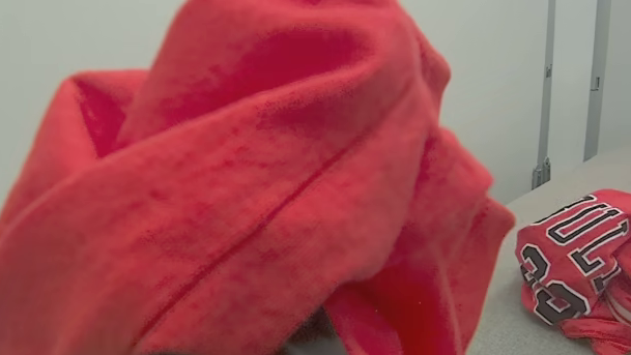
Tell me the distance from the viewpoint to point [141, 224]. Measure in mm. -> Depth: 71 mm.
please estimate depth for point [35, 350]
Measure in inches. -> 3.1 in from the camera.
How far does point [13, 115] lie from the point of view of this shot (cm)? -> That's 53.6 cm.
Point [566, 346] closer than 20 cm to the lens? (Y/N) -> N
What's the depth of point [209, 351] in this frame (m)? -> 0.069 m.
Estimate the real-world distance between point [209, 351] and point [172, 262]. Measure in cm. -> Just about 1.4 cm.
